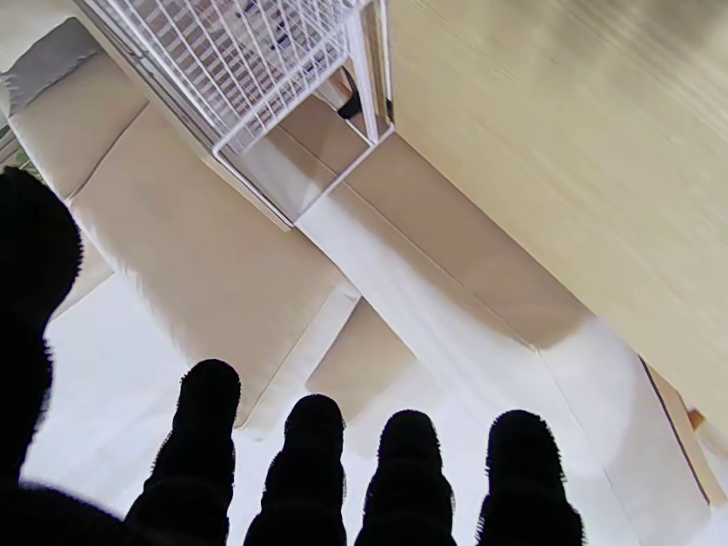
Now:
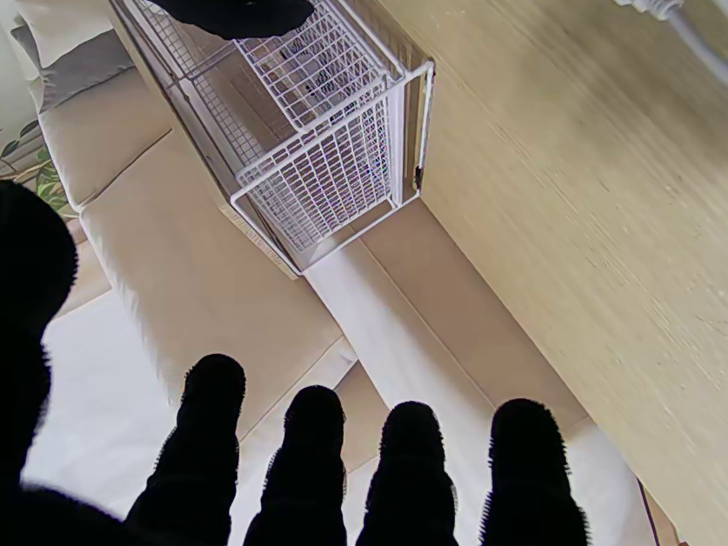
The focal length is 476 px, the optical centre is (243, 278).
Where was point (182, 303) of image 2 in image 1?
[184, 275]
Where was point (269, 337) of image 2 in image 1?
[273, 292]
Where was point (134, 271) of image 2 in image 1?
[132, 252]
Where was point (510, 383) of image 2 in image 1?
[511, 293]
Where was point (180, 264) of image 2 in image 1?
[175, 238]
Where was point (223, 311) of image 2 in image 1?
[224, 275]
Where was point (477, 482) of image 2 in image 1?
[491, 389]
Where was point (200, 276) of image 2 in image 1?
[196, 246]
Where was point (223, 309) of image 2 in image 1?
[225, 273]
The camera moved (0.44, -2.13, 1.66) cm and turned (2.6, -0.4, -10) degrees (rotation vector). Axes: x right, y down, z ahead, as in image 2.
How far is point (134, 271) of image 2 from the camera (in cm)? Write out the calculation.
Same point in image 1: (132, 252)
Lens distortion: small
With the camera's turn undone = (132, 252) rotated by (-2.6, 0.4, 10) degrees = (140, 255)
Shift in y = 255 - 271 = -16 px
Pixels from centre = 255 - 278 = -23 px
Depth = (focal length * move down - pixels from centre * move ahead) / shift = (476 * (-2.13) - (-23) * 1.66) / (-16) = (-1013.88 - (-38.18)) / (-16) = -975.7 / (-16) = 61.0 cm
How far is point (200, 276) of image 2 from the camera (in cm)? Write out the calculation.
Same point in image 1: (196, 246)
Lens distortion: small
With the camera's turn undone = (196, 246) rotated by (-2.6, 0.4, 10) degrees = (204, 260)
Shift in y = 260 - 276 = -16 px
Pixels from centre = 260 - 278 = -18 px
Depth = (focal length * move down - pixels from centre * move ahead) / shift = (476 * (-2.13) - (-18) * 1.66) / (-16) = (-1013.88 - (-29.88)) / (-16) = -984 / (-16) = 61.5 cm
